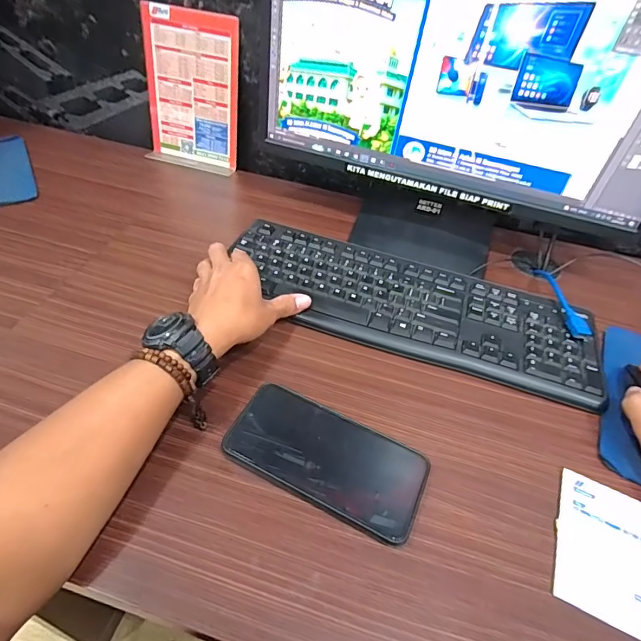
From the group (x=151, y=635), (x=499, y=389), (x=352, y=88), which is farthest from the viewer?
(x=151, y=635)

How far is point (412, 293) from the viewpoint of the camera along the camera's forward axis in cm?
50.2

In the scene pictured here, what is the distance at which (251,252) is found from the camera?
0.527 meters

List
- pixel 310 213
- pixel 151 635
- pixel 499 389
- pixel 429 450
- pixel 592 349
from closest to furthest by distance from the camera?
pixel 429 450, pixel 499 389, pixel 592 349, pixel 310 213, pixel 151 635

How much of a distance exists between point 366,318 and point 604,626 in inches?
12.18

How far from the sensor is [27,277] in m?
0.473

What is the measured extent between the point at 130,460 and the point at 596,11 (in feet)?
1.873

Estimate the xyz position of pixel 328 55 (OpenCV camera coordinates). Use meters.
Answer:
(0.009, -0.312, 0.503)

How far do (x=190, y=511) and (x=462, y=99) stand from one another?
0.503 metres

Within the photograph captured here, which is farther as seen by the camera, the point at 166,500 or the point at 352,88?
the point at 352,88

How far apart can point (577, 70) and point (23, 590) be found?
63.2 centimetres

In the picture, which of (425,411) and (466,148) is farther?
(466,148)

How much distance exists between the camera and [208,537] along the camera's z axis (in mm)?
316

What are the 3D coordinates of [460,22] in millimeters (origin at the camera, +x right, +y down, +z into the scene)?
(145, -310, 448)

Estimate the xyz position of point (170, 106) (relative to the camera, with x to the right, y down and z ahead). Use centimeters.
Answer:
(-24.3, -34.7, 68.8)

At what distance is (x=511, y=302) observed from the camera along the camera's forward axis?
1.667 ft

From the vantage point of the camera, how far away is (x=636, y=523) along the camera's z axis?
351mm

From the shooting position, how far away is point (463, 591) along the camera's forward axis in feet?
0.995

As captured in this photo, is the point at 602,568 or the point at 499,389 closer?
the point at 602,568

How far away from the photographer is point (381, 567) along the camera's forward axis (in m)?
0.308

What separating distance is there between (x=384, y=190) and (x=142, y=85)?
42.9 centimetres

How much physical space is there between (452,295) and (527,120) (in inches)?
8.24

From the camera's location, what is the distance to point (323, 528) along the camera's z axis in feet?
1.058
